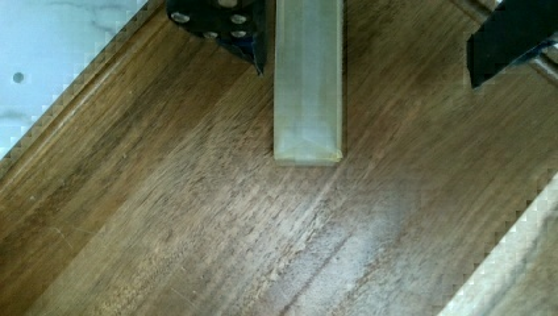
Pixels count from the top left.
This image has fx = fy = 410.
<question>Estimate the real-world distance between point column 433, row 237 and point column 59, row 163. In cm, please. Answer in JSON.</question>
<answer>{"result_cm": 20.2}</answer>
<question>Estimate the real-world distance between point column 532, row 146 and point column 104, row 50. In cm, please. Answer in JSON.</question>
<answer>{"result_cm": 23.6}</answer>
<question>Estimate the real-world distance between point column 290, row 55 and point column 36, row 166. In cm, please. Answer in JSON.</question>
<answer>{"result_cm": 15.0}</answer>
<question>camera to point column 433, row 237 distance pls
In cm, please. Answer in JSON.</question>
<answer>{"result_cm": 21.1}</answer>
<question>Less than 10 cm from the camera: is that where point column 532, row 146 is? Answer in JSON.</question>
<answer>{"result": false}</answer>
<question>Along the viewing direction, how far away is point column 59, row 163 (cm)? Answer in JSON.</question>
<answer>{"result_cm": 22.0}</answer>
